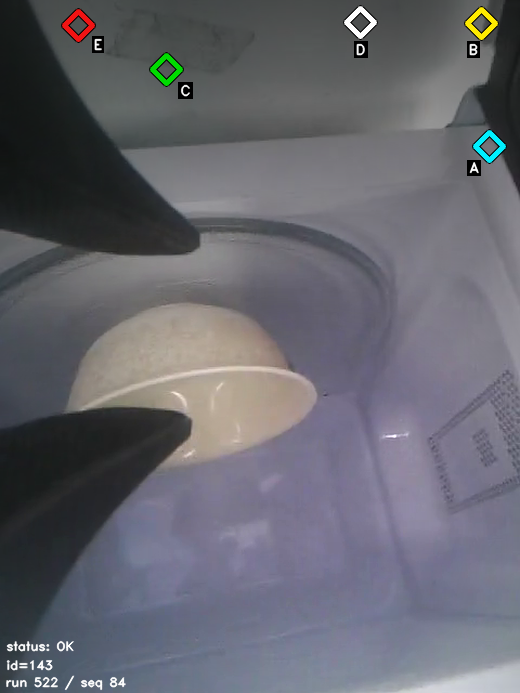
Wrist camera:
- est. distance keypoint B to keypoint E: 16 centimetres
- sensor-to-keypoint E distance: 18 centimetres
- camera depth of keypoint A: 21 centimetres
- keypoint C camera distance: 21 centimetres
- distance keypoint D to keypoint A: 7 centimetres
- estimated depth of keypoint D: 21 centimetres
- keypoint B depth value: 22 centimetres
